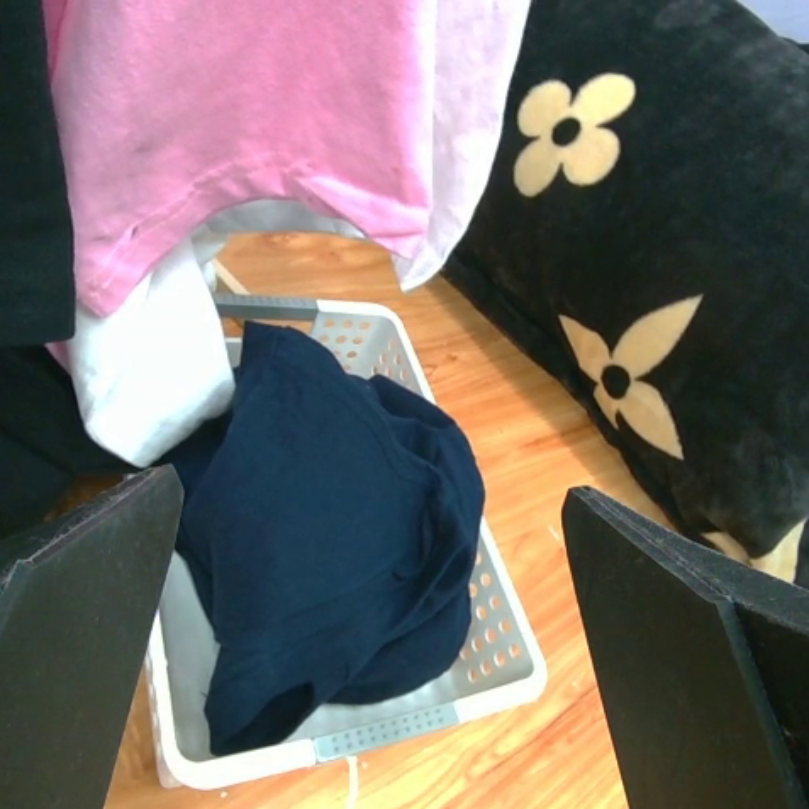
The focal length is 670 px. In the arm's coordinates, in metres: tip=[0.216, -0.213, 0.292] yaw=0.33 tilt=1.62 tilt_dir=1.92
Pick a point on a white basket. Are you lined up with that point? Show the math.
White basket: at (499, 628)
Where the gripper would land if lowered vertically: (176, 784)
Error right in the image ≈ 0.164 m
Error up in the image ≈ 0.089 m
Image right, in the arm's axes = (cos(yaw), sin(yaw)) = (cos(0.33), sin(0.33)) = (0.946, 0.324)
Image up, in the arm's axes = (-sin(yaw), cos(yaw)) = (-0.324, 0.946)
Move = error right × image right + error up × image up = 0.164 × (0.946, 0.324) + 0.089 × (-0.324, 0.946) = (0.126, 0.137) m
Target = tip + move = (0.216, -0.213) + (0.126, 0.137) = (0.342, -0.076) m
Distance to move = √(0.126² + 0.137²) = 0.186 m
Lined up (within 0.02 m)? 0.186 ≥ 0.02, so no
